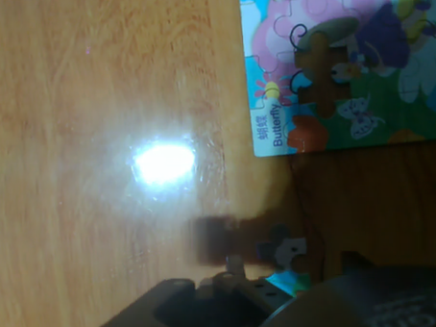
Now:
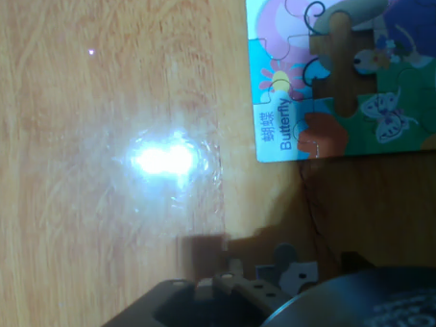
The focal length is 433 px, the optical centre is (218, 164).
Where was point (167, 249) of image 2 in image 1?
[181, 231]
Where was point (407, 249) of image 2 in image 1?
[379, 225]
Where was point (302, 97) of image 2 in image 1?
[289, 103]
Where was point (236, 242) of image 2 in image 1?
[239, 223]
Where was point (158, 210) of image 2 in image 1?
[173, 198]
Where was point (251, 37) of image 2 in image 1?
[246, 54]
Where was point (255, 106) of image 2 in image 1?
[252, 110]
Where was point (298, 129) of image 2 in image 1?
[287, 129]
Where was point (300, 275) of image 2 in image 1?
[292, 249]
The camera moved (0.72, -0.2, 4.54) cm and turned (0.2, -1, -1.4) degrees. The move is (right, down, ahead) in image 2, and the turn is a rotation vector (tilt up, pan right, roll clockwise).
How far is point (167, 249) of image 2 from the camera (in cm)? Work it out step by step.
Match in image 1: (181, 231)
Lens distortion: small
Corrected for the turn = (181, 231) rotated by (-0.2, 1, 1.4) degrees = (187, 232)
Shift in x = 187 − 167 = 20 px
Pixels from centre = 187 − 218 = -31 px
Depth = (focal length × move right − pixels from centre × move ahead) / shift = (433 × 0.72 − (-31) × 4.54) / 20 = (311.76 − (-140.74)) / 20 = 452.5 / 20 = 22.6 cm
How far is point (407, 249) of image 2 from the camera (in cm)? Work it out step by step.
Match in image 1: (379, 225)
Lens distortion: small
Corrected for the turn = (379, 225) rotated by (-0.2, 1, 1.4) degrees = (386, 231)
Shift in x = 386 − 407 = -21 px
Pixels from centre = 386 − 218 = 168 px
Depth = (focal length × move right − pixels from centre × move ahead) / shift = (433 × 0.72 − 168 × 4.54) / (-21) = (311.76 − 762.72) / (-21) = -450.96 / (-21) = 21.5 cm
